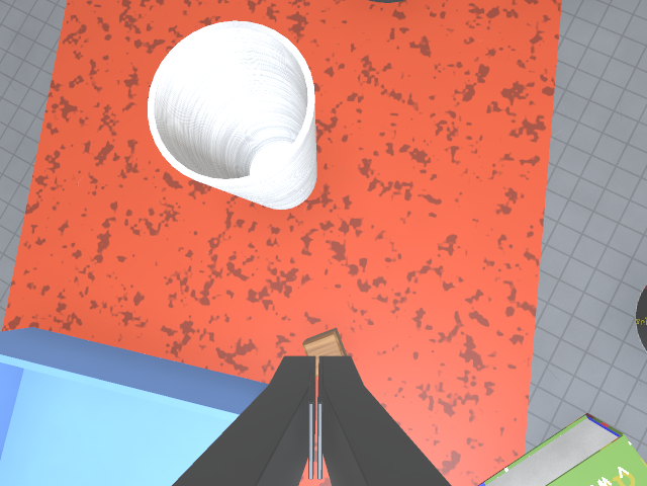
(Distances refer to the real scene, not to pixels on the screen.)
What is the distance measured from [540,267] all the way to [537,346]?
0.052 m

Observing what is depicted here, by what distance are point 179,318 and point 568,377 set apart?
263mm

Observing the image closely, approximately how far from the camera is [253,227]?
0.274 m

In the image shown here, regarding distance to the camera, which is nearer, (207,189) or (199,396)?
(199,396)

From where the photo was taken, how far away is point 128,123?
0.290 m

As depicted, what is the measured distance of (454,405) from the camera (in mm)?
251

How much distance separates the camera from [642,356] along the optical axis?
24.6cm

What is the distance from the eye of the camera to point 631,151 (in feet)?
0.847

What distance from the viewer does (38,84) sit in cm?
30.1

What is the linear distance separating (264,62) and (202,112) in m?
0.043

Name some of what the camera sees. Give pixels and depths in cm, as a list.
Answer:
- cube (325,345): 24.0 cm
- cup (238,113): 22.7 cm

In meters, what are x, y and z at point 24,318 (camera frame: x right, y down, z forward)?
(-0.219, 0.055, 0.282)

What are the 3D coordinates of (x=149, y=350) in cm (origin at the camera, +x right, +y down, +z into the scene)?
(-12.3, 7.6, 27.2)

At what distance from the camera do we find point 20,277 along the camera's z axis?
0.937 feet

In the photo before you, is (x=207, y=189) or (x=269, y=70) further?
(x=207, y=189)

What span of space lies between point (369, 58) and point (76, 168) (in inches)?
9.16

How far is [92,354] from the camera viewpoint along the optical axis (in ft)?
0.812

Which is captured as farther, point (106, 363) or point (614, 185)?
point (614, 185)
